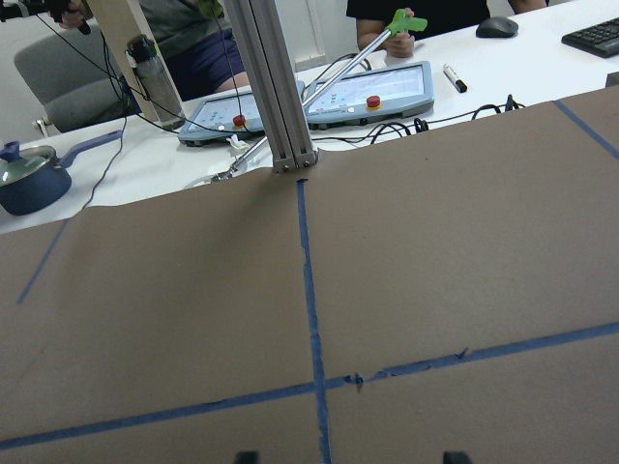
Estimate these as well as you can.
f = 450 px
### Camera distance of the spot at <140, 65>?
~110.3 centimeters

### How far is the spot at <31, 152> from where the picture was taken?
~105.3 centimeters

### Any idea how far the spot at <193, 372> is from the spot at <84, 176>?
~83.0 centimeters

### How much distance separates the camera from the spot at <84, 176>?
~109.8 centimeters

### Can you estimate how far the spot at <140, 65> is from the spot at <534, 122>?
~90.8 centimeters

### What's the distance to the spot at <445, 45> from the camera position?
~120.2 centimeters

